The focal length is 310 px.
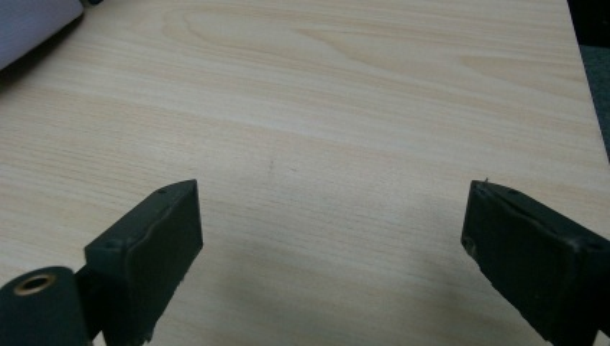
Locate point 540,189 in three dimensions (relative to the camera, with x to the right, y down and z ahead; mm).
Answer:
(93, 7, 122)

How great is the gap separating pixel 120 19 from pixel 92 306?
186mm

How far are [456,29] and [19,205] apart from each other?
22.4 centimetres

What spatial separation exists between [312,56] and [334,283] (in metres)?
0.113

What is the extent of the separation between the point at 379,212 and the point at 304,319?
0.047 meters

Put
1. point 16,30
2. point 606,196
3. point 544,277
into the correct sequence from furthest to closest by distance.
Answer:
point 16,30 → point 606,196 → point 544,277

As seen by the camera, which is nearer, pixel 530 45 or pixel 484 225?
pixel 484 225

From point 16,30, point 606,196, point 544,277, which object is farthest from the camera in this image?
point 16,30

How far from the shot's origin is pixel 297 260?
0.370ft

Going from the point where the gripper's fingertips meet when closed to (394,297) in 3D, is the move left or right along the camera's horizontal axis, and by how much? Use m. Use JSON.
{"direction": "right", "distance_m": 0.022}

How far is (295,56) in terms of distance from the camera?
0.163m

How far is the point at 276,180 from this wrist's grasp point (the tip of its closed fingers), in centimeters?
2.6

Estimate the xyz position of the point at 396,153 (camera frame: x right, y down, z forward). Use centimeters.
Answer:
(3.9, -0.8, 13.3)

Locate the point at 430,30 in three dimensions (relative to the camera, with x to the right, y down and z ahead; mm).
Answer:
(69, -77, 169)

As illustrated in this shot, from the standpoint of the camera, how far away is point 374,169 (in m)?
0.129

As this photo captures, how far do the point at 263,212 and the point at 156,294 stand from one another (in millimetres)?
59

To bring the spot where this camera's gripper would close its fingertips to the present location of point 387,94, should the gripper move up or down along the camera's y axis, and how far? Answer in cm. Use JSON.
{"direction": "up", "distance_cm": 4.4}

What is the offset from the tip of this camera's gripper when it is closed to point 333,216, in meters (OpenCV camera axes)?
(0.002, 0.010, 0.008)

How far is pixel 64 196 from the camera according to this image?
0.128 m

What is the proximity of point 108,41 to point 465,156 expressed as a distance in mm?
196

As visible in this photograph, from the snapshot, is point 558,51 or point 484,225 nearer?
point 484,225

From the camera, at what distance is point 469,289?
4.16 inches

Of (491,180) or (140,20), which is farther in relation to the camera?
(140,20)

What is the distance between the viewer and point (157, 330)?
103mm

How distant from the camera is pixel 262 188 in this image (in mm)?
127

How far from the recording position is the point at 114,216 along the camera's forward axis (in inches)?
4.85

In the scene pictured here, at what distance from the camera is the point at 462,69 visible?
15.5cm
